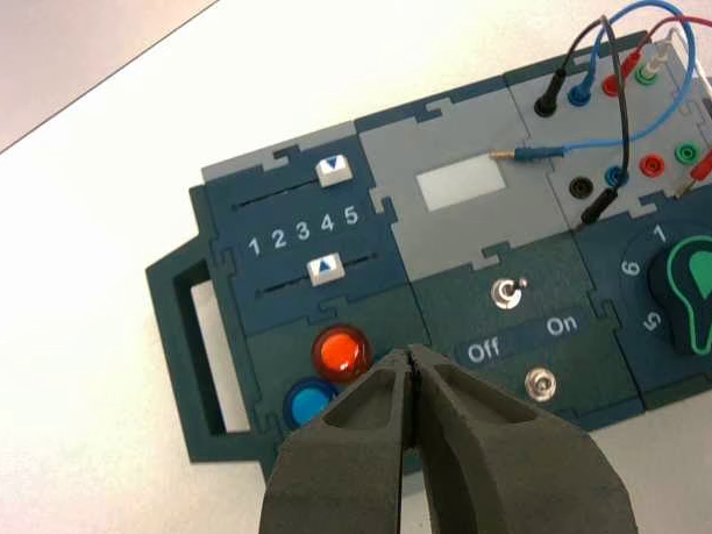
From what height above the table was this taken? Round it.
About 37 centimetres.
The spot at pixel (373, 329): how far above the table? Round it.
About 9 centimetres.
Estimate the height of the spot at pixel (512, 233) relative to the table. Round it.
About 9 centimetres.
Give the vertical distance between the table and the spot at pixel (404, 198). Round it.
About 9 centimetres.
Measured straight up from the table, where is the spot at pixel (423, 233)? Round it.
About 9 centimetres.
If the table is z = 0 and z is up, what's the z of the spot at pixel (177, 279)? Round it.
About 9 centimetres.
